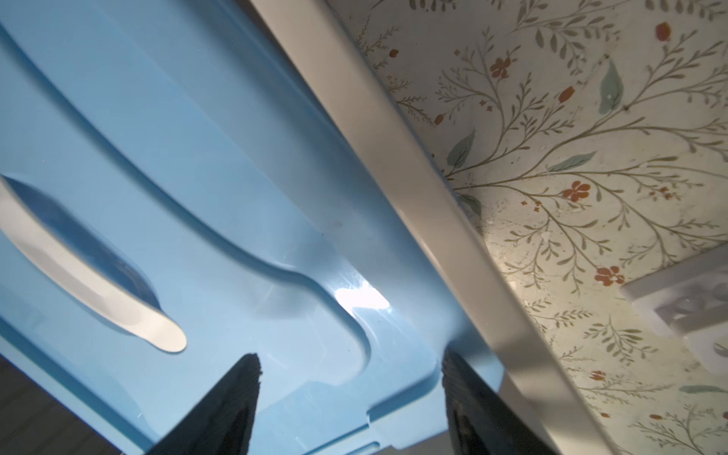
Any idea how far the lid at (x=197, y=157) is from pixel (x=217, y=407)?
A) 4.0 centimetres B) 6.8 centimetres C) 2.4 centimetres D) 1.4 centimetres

B

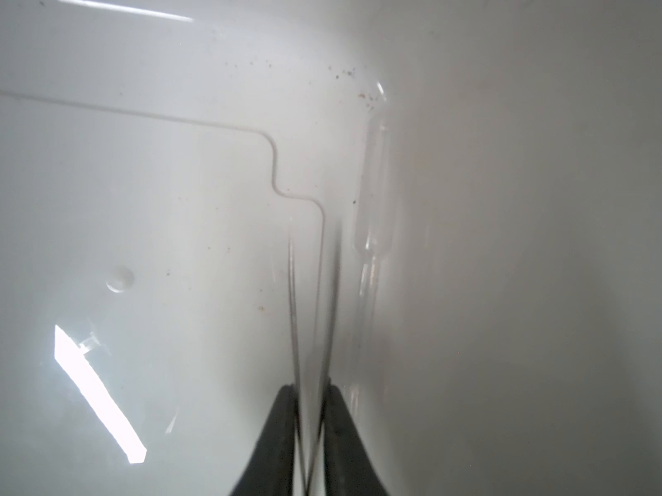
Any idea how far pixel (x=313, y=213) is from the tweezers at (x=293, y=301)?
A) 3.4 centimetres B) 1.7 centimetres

A

